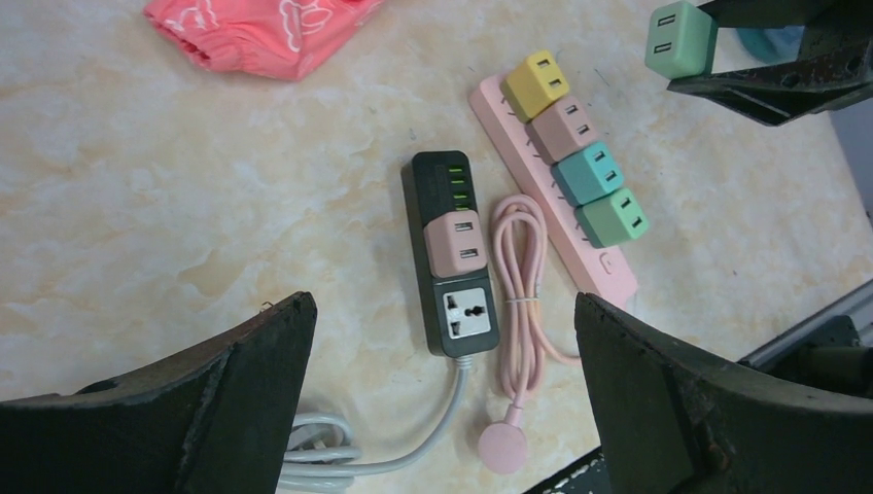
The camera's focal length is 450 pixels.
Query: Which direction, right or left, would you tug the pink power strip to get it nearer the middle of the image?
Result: Left.
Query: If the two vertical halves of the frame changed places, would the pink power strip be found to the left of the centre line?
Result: Yes.
